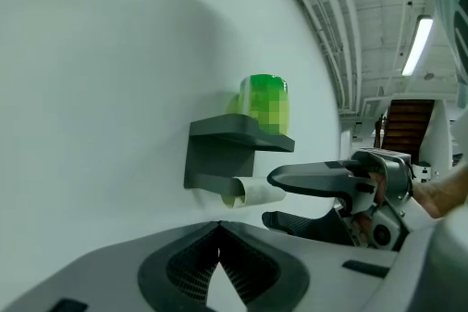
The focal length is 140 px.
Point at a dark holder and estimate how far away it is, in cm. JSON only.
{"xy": [223, 143], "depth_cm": 24.3}
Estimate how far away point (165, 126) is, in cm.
17.8
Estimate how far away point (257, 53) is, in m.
0.31
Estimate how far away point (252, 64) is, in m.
0.30
